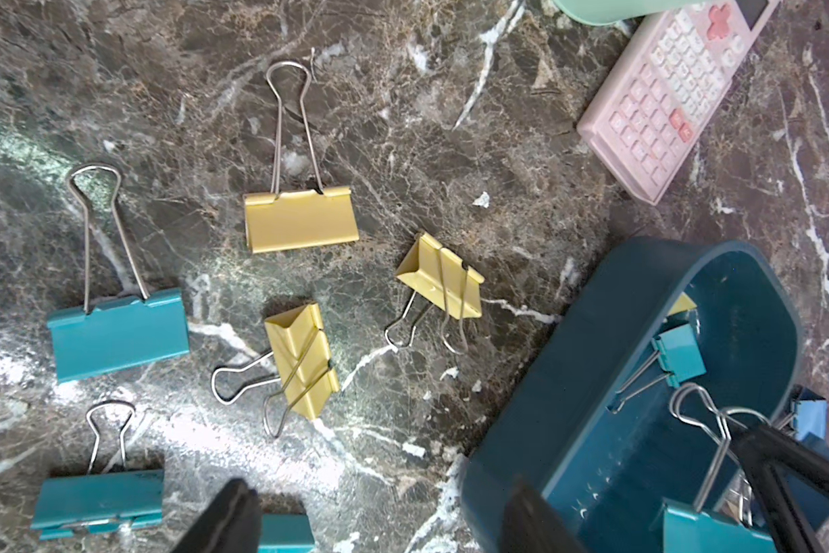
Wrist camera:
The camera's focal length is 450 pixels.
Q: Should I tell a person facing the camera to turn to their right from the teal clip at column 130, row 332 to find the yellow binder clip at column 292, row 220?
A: no
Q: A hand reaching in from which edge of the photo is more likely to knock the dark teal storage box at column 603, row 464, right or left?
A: right
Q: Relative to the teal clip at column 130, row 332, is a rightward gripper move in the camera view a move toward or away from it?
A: away from
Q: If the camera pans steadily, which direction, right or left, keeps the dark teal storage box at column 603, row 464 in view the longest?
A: right
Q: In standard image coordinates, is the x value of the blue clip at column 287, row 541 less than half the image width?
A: yes
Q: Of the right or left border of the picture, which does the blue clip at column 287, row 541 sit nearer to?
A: left
